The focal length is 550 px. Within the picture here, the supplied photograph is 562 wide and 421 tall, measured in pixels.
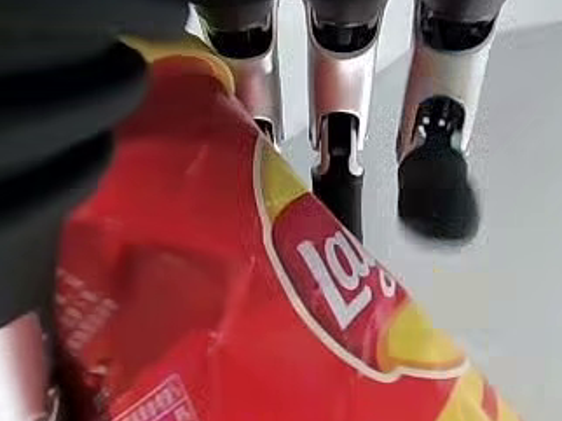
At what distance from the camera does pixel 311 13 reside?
0.408ft

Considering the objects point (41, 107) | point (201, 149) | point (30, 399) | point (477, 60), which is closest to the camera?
point (41, 107)

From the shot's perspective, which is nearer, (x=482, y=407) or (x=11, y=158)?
(x=11, y=158)

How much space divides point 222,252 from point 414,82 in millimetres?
72

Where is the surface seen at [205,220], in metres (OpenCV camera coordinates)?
(-0.013, 0.002, 0.094)

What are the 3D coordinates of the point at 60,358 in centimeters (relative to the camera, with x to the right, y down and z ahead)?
(-3.6, 2.4, 9.0)

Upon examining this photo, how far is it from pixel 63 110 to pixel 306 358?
55 mm

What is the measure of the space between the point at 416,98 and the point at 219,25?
5.1cm

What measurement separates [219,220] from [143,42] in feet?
0.130

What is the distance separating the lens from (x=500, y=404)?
0.099m

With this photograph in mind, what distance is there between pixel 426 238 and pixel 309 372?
0.112 feet

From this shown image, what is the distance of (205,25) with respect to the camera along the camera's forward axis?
12.1 cm

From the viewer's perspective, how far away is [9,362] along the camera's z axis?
0.072 meters

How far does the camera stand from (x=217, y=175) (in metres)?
0.098

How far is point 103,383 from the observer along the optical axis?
87 millimetres

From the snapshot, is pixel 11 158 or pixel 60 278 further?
pixel 60 278

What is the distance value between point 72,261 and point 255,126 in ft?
0.136

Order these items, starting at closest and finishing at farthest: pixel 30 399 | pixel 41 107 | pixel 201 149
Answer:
pixel 41 107, pixel 30 399, pixel 201 149

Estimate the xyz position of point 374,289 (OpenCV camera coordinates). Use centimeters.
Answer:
(1.7, 1.4, 9.7)

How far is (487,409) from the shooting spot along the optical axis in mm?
97

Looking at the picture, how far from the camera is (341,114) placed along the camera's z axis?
15.3 centimetres

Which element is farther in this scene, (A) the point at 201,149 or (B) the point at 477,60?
(B) the point at 477,60

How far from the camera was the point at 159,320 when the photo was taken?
0.088 meters
